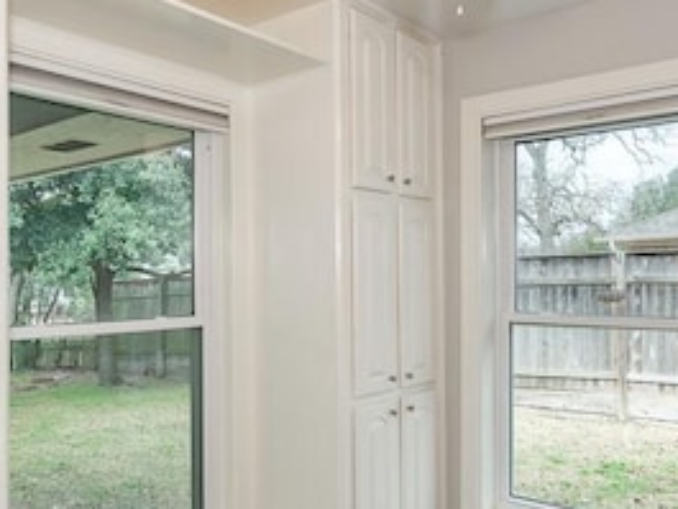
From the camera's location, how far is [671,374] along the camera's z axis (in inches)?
98.3

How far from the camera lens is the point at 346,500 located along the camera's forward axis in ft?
8.19

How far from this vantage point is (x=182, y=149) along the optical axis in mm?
2744

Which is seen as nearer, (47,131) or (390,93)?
(47,131)

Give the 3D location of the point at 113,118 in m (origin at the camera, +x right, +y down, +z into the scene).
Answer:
(-0.79, -0.48, 2.54)

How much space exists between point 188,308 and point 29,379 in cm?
64

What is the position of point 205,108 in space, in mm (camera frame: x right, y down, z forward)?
(-497, -559, 2701)

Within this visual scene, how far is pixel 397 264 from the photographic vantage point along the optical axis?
9.10ft

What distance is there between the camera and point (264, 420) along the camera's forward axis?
2.79 metres

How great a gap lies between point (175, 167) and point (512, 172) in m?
1.44

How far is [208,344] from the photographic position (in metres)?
2.79

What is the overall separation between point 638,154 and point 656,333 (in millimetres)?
717

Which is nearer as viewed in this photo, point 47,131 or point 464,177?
point 47,131

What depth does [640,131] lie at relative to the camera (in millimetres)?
2597

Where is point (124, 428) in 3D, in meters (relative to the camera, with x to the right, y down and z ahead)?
(-0.78, 0.65, 2.54)

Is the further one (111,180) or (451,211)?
(451,211)

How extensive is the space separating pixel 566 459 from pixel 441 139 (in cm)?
151

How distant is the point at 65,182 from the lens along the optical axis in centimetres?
241

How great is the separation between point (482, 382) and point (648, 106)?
4.31ft

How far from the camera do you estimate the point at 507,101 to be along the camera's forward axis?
9.26 ft

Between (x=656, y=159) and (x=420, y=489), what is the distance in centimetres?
168
